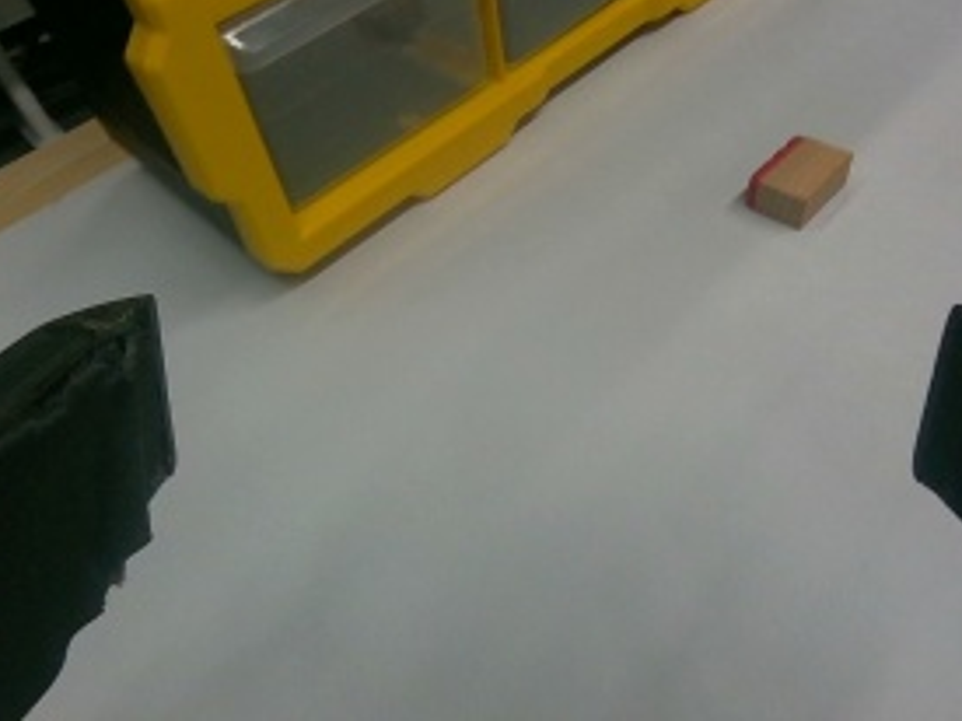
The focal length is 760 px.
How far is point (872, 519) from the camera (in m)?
0.213
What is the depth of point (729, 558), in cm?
21.2
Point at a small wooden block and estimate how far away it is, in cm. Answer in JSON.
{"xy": [799, 180], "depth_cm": 28.7}
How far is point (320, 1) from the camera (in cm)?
25.2
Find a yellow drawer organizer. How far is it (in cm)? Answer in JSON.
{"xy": [372, 12], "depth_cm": 27.7}
